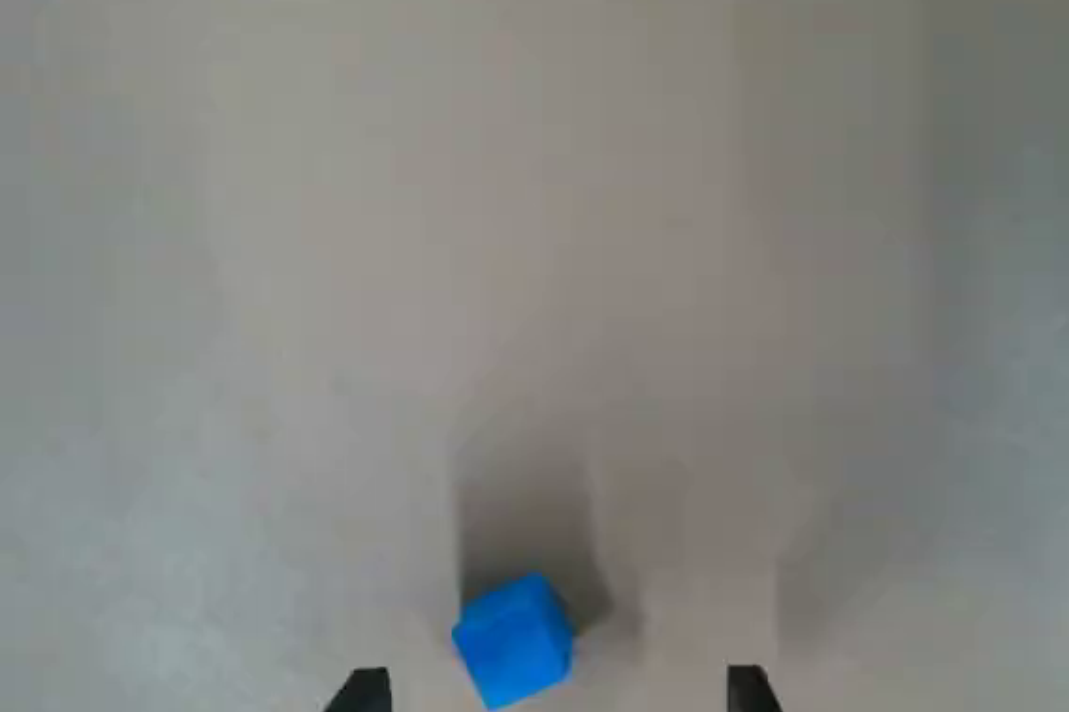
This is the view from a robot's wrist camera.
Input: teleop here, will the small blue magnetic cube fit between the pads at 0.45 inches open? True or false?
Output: False
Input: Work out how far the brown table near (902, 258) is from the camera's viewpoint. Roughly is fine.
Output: Approx. 6 inches
